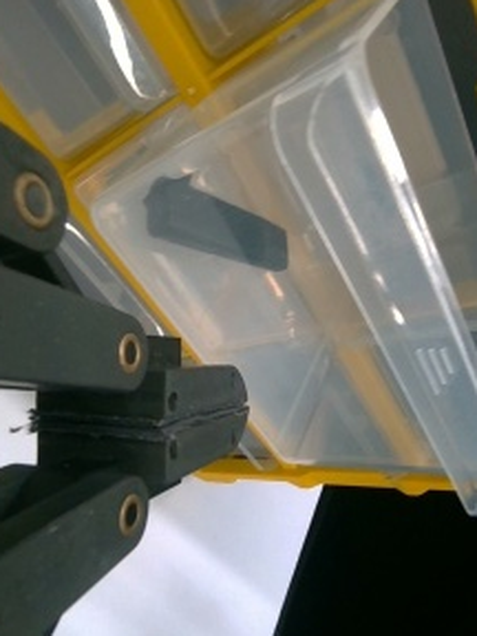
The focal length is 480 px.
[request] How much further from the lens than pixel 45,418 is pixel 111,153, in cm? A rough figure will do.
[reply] 13 cm
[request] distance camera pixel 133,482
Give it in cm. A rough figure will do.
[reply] 7 cm
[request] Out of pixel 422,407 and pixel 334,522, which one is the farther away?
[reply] pixel 334,522
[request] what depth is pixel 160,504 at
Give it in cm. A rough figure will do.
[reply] 39 cm
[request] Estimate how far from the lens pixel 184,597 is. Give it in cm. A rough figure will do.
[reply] 39 cm
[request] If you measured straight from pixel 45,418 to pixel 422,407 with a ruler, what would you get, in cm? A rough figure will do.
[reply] 8 cm
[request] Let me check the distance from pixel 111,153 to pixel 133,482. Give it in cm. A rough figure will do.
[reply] 18 cm
